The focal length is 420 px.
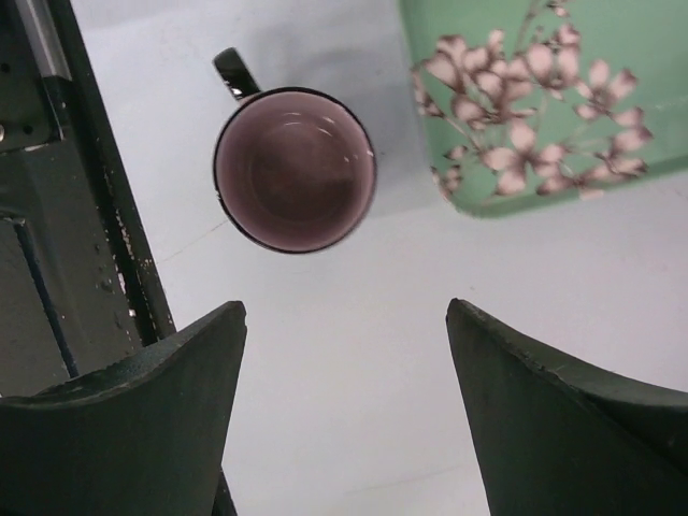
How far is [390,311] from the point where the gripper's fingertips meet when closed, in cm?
19.2

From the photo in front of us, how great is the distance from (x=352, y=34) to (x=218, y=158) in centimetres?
14.6

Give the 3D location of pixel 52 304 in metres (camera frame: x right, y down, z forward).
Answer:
(-0.223, 0.033, 0.313)

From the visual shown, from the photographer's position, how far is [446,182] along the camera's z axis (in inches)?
12.45

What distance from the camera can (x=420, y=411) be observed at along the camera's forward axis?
0.356 metres

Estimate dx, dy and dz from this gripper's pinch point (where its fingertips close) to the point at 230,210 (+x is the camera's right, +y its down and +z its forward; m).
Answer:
(-0.064, -0.045, 0.082)

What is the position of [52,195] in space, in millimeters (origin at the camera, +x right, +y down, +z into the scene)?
(-213, -47, 298)

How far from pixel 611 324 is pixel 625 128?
16.0cm

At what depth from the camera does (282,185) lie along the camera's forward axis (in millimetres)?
304

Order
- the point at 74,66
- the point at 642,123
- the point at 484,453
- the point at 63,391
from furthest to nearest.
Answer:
the point at 642,123, the point at 74,66, the point at 484,453, the point at 63,391

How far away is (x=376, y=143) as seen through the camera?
311 millimetres

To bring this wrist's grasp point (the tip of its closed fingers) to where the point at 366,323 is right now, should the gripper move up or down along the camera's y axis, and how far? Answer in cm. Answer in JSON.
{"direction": "down", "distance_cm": 3.3}

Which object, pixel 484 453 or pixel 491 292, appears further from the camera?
pixel 491 292

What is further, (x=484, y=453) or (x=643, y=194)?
(x=643, y=194)

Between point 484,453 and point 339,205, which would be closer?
point 484,453

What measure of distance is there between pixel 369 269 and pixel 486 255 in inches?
3.71

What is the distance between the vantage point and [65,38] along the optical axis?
0.937ft

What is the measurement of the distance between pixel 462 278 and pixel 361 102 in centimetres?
15.6

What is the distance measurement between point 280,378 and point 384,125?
0.215 metres

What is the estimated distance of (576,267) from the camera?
0.341m

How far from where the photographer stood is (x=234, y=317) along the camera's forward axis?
0.446 ft

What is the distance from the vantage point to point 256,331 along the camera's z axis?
33.2 centimetres

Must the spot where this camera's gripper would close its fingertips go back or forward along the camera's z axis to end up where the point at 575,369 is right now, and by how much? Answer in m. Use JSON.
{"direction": "back", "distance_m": 0.066}

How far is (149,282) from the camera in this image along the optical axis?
321 millimetres

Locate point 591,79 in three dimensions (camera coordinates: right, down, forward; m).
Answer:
(0.181, -0.135, 0.309)

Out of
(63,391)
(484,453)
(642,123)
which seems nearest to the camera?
(63,391)

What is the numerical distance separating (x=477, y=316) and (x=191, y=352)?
0.078 m
